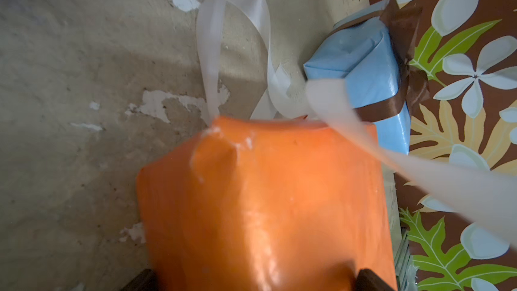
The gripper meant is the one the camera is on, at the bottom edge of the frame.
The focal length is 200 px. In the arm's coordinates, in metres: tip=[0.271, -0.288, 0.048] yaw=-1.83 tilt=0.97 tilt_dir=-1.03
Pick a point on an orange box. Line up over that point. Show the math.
Orange box: at (263, 202)
Going straight down, the gripper lands at: (259, 282)
Offset right in the image ≈ -0.033 m
Offset up in the image ≈ 0.034 m
Image right, in the arm's axes = (cos(yaw), sin(yaw)) = (cos(-1.83), sin(-1.83)) = (-0.256, -0.967)
Image up, in the arm's axes = (-sin(yaw), cos(yaw)) = (0.967, -0.256)
Move = offset right × image right + offset up × image up = -0.033 × (-0.256, -0.967) + 0.034 × (0.967, -0.256) = (0.041, 0.023) m
Target = tip + move = (0.271, -0.288) + (0.041, 0.023) = (0.312, -0.265) m
Length of the move = √(0.041² + 0.023²) = 0.047 m
Lined up already (within 0.02 m)? 0.047 ≥ 0.02, so no
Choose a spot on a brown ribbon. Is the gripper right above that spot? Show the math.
Brown ribbon: at (400, 20)
Going straight down, the gripper lands at: (259, 282)
Offset right in the image ≈ 0.130 m
Offset up in the image ≈ 0.184 m
Image right, in the arm's axes = (cos(yaw), sin(yaw)) = (cos(-1.83), sin(-1.83)) = (-0.256, -0.967)
Image up, in the arm's axes = (-sin(yaw), cos(yaw)) = (0.967, -0.256)
Move = offset right × image right + offset up × image up = 0.130 × (-0.256, -0.967) + 0.184 × (0.967, -0.256) = (0.145, -0.173) m
Target = tip + move = (0.271, -0.288) + (0.145, -0.173) = (0.416, -0.461) m
Length of the move = √(0.145² + (-0.173)²) = 0.226 m
Lined up (within 0.02 m)? 0.226 ≥ 0.02, so no
